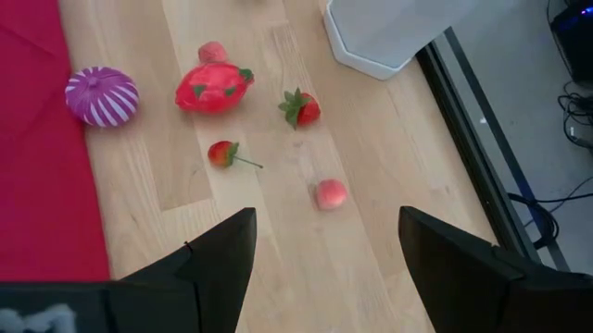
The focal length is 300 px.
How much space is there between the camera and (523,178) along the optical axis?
1.486m

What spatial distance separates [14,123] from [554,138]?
2.143 meters

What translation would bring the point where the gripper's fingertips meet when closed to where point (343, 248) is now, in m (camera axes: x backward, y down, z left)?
(-0.196, 0.063, -0.036)

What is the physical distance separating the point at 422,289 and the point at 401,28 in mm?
271

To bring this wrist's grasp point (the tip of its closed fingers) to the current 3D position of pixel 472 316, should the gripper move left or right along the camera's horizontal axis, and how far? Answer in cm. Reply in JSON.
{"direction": "right", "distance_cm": 2.9}

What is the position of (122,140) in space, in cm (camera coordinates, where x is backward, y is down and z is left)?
(-28.2, -2.7, 16.6)

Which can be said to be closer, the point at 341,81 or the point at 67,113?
the point at 67,113

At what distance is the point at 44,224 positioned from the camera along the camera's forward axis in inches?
9.60

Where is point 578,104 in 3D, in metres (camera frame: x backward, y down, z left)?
(-1.749, -0.375, -1.653)

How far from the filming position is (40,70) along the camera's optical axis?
0.899 ft

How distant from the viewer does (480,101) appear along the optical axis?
156.5cm

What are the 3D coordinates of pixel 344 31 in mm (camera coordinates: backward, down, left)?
(-343, -157, -53)

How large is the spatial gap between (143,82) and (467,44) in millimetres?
1863

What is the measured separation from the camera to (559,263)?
1389 millimetres

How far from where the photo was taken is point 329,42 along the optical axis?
0.374 metres

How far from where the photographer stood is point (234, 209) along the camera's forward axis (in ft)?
0.951

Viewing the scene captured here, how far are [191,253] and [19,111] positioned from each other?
0.299 meters

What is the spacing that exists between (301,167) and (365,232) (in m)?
0.096

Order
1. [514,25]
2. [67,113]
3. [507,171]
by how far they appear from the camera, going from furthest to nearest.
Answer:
[514,25], [507,171], [67,113]

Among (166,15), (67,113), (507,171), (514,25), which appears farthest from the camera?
(514,25)

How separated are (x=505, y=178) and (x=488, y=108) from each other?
1.239 ft

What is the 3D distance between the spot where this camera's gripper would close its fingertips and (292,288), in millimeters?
198

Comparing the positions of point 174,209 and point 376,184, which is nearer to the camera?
point 174,209

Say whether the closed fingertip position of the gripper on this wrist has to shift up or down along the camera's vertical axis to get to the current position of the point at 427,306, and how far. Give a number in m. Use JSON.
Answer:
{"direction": "down", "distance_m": 0.022}

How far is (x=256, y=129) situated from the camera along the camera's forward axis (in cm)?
31.9

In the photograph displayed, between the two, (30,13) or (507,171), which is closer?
(30,13)

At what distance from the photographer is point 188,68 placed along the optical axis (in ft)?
1.045
